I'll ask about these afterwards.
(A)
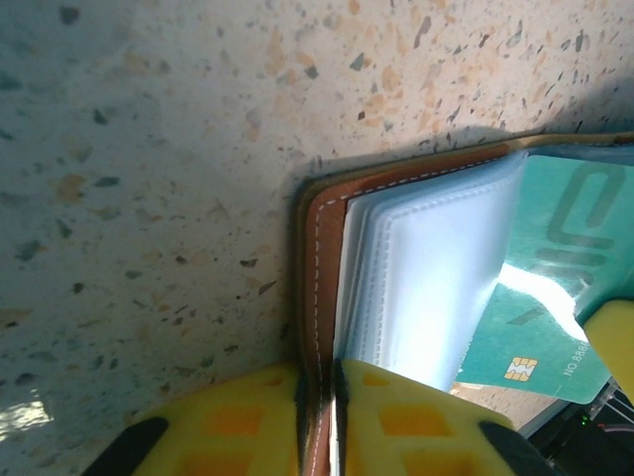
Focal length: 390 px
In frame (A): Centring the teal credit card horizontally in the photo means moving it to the left.
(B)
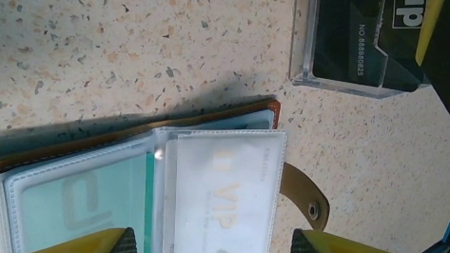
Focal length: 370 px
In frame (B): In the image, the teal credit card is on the left.
